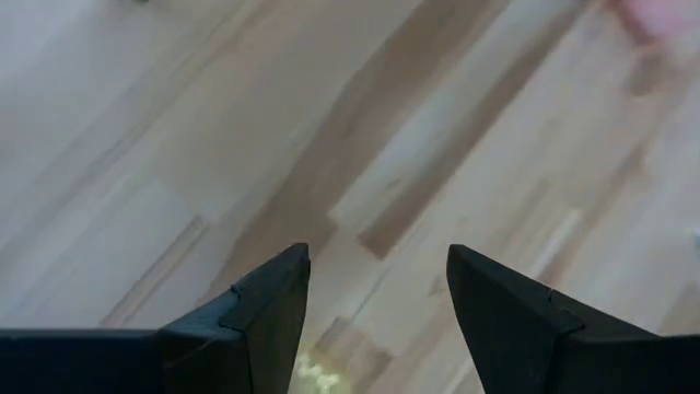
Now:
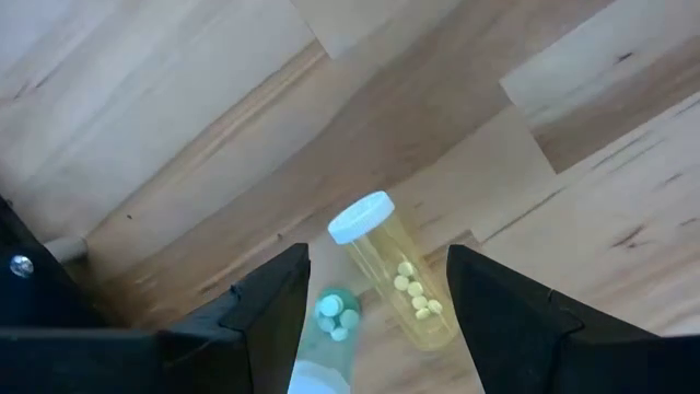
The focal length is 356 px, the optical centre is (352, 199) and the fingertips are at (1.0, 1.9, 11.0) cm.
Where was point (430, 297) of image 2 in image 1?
[329, 373]
